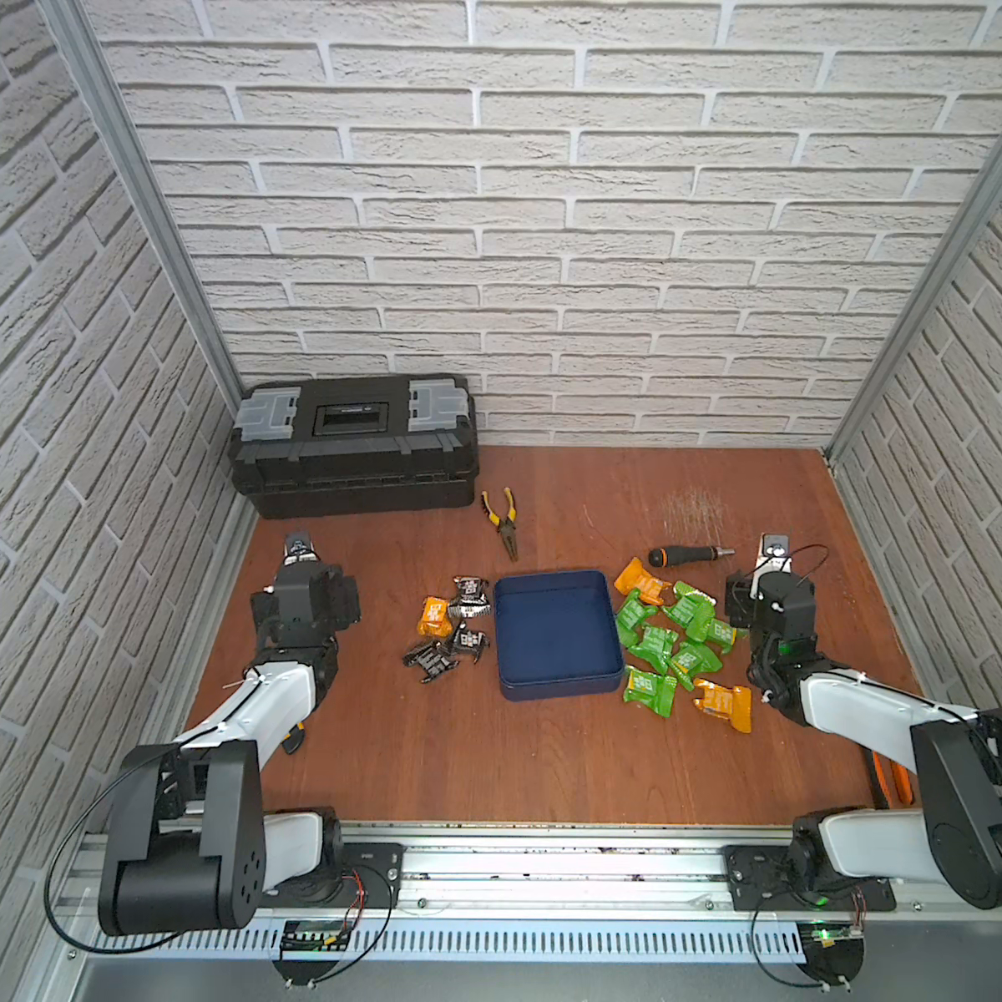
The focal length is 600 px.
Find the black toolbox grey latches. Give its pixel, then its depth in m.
(369, 442), 0.999 m
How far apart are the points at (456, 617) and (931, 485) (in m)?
0.804
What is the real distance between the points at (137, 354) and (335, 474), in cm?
32.9
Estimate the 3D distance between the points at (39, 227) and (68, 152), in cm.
12.2
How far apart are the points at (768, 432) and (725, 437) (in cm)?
8.6
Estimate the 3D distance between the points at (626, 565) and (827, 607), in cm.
33.7
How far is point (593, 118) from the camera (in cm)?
80.6
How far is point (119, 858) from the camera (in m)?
0.420
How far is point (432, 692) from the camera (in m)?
0.914
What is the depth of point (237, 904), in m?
0.416
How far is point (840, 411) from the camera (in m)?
1.198
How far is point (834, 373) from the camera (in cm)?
113.4
